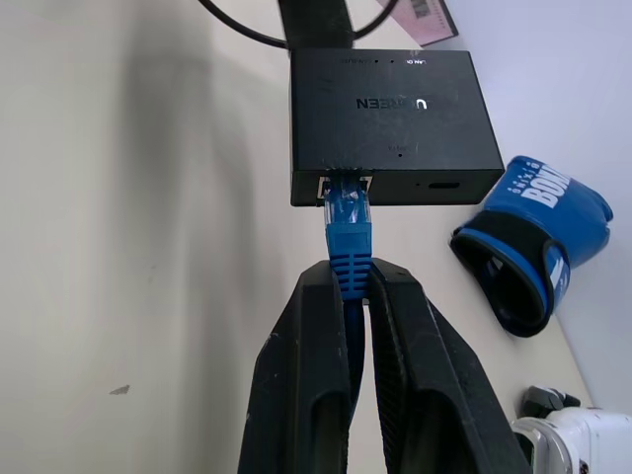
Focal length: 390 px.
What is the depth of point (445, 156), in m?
0.105
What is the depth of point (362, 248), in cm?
9.8
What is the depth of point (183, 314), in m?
0.167
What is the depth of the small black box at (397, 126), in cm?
11.2
